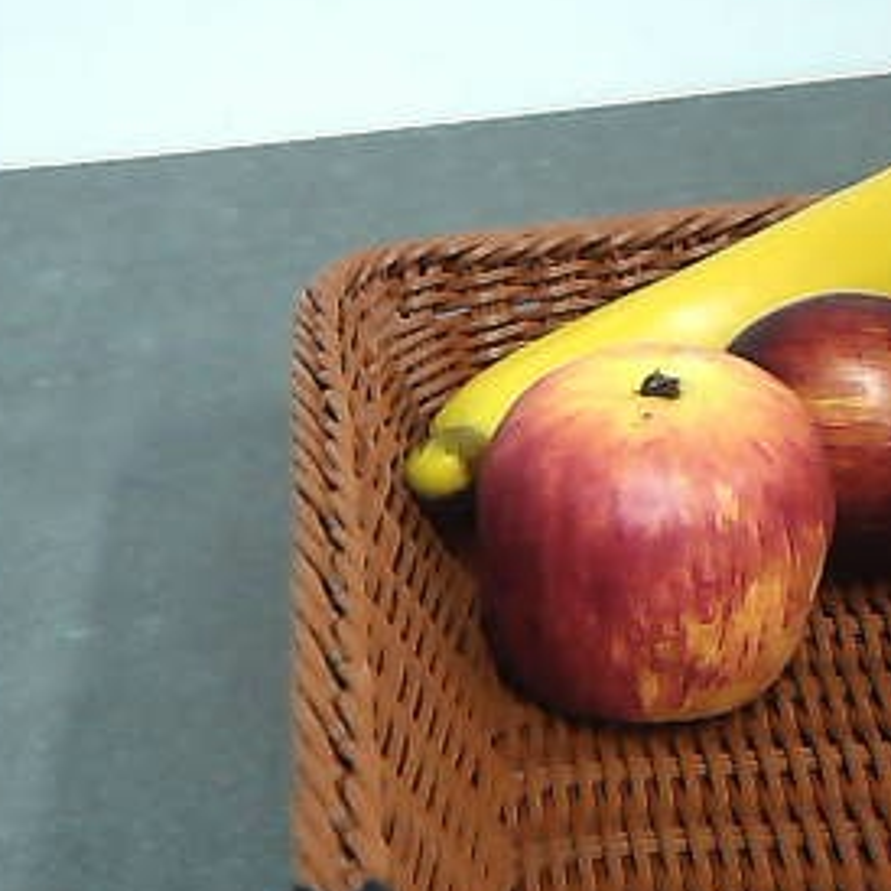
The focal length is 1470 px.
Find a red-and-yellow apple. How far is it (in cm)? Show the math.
Position in the image: (651, 489)
Edge pixels: (653, 346), (653, 720)
Span in the image = 720 - 346 = 374 px
Real span ≈ 7.4 cm
Distance = focal length × real span / span in the image = 1470 × 7.4 / 374 = 29.1 cm
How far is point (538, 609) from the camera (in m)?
0.286
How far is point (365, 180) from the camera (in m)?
0.650
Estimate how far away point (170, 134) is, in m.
0.699
